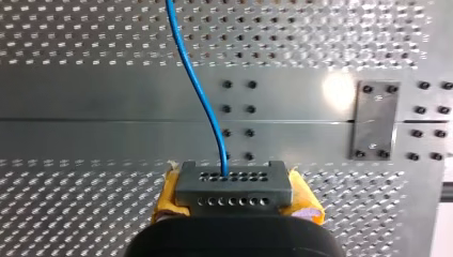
How far should the jaws open to grab the metal plate?
Measured across, the metal plate comes to 4.9 cm.
Camera-to-metal plate range?
The distance between the lens and the metal plate is 40.0 cm.
What is the maximum extent of the metal plate?
The overall length of the metal plate works out to 9.7 cm.
